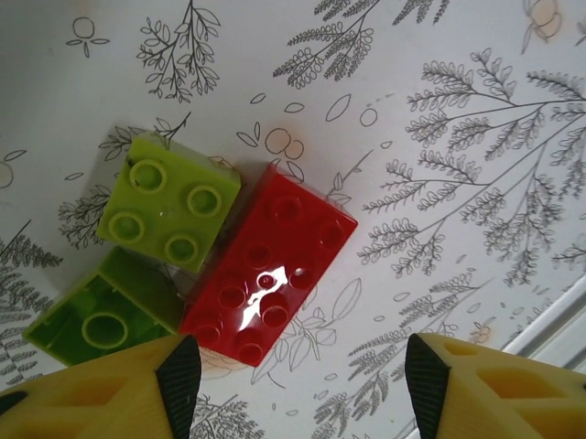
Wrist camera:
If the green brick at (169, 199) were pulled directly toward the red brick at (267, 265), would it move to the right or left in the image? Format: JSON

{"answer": "right"}

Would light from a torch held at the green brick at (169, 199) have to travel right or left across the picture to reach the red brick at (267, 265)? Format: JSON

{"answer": "right"}

